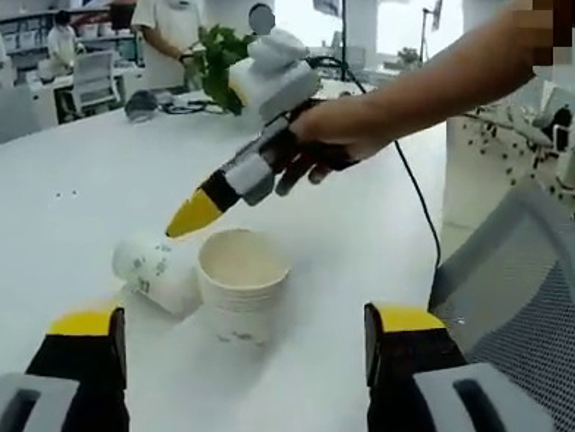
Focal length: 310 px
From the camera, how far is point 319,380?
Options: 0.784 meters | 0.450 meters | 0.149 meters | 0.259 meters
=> 0.259 meters
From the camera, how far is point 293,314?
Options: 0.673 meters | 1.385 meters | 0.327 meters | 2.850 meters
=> 0.327 meters
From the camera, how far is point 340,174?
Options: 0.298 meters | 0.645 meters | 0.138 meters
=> 0.645 meters
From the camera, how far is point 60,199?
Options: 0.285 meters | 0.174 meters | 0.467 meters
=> 0.467 meters
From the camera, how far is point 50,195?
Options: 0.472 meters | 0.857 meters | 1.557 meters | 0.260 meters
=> 0.472 meters
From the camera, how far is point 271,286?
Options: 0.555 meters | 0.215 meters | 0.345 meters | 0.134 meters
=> 0.215 meters
